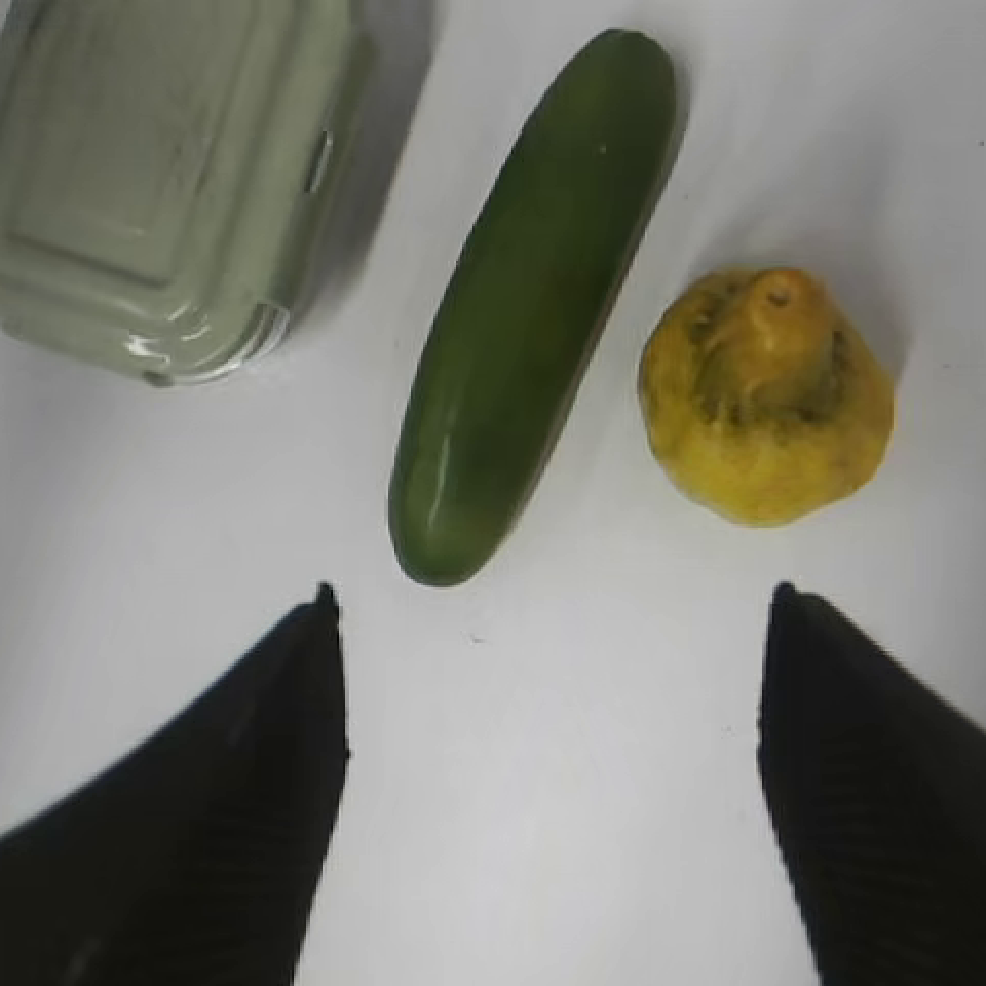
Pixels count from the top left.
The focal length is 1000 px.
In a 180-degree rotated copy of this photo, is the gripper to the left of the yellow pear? no
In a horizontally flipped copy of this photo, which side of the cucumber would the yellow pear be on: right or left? left
